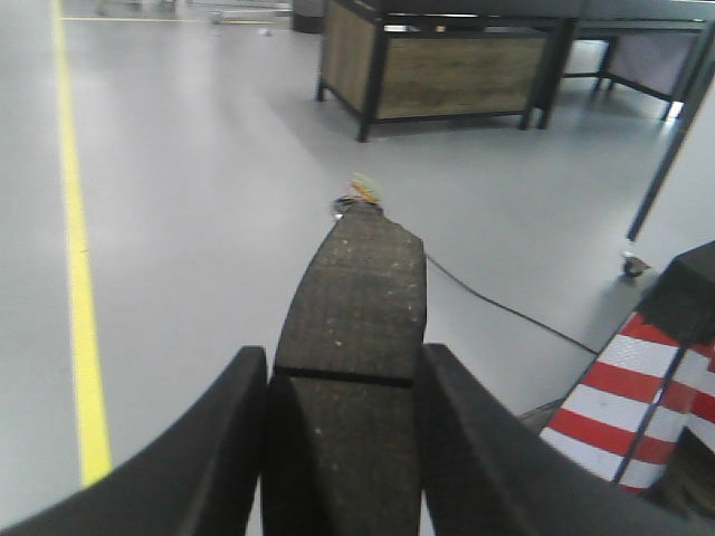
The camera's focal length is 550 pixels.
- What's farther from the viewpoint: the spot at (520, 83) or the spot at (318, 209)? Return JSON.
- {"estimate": "spot at (520, 83)"}
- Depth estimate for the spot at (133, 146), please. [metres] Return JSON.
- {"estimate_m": 2.53}
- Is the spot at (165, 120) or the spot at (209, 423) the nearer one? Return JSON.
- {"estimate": "spot at (209, 423)"}
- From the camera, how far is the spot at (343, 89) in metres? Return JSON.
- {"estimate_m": 3.00}
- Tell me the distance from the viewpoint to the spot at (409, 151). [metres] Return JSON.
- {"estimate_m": 2.86}
